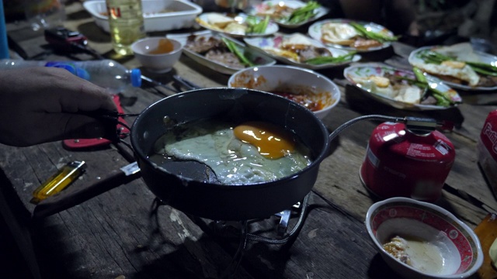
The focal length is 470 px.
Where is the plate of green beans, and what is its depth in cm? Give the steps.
Pixel: (301, 51)
Edge pixels: (244, 40), (357, 60)
Span in pixels = √((357 − 244)² + (60 − 40)²) = 115 px
Actual span ≈ 19.8 cm
Depth = focal length × actual span ÷ span in pixels = 470 × 19.8 ÷ 115 = 80.9 cm
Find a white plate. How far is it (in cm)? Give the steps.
Pixel: (399, 72)
Edge pixels: (343, 70), (460, 101)
Span in pixels = √((460 − 343)² + (101 − 70)²) = 121 px
Actual span ≈ 19.0 cm
Depth = focal length × actual span ÷ span in pixels = 470 × 19.0 ÷ 121 = 73.8 cm
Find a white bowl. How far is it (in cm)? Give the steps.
Pixel: (290, 84)
Edge pixels: (233, 74), (339, 94)
Span in pixels = √((339 − 233)² + (94 − 74)²) = 108 px
Actual span ≈ 15.7 cm
Depth = focal length × actual span ÷ span in pixels = 470 × 15.7 ÷ 108 = 68.3 cm
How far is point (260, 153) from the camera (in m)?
0.458
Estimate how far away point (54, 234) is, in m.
0.456
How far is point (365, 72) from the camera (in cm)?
74.4
